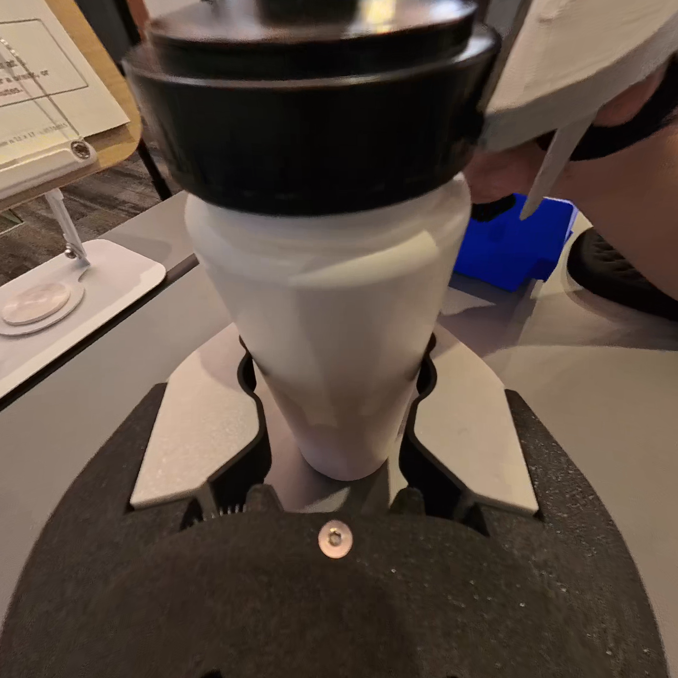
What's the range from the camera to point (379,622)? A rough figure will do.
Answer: Roughly 4 cm.
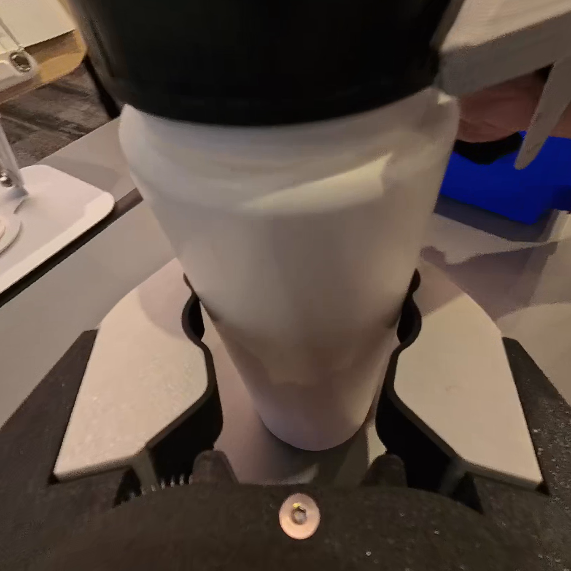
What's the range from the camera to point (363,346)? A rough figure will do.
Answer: Roughly 10 cm.
